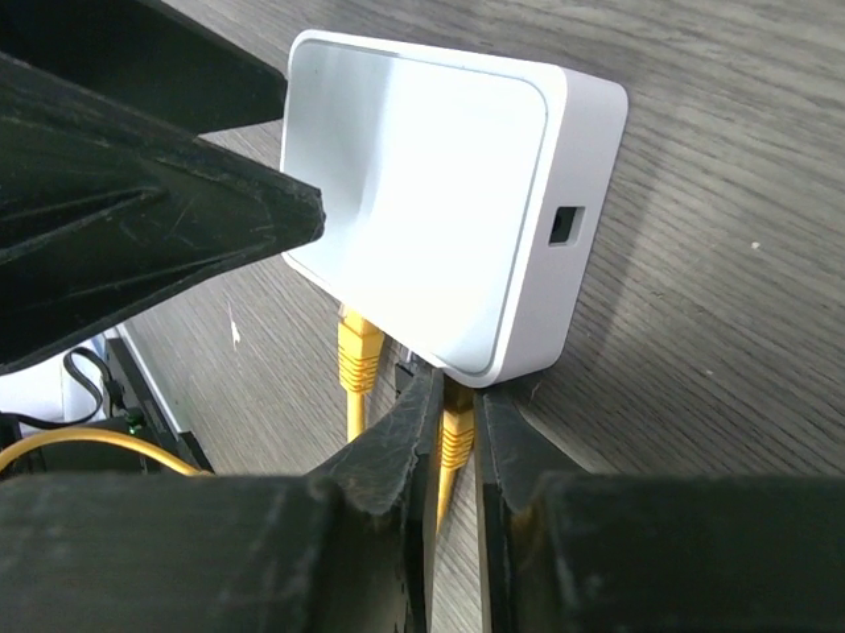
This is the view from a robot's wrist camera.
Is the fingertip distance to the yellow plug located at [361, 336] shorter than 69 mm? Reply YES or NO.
YES
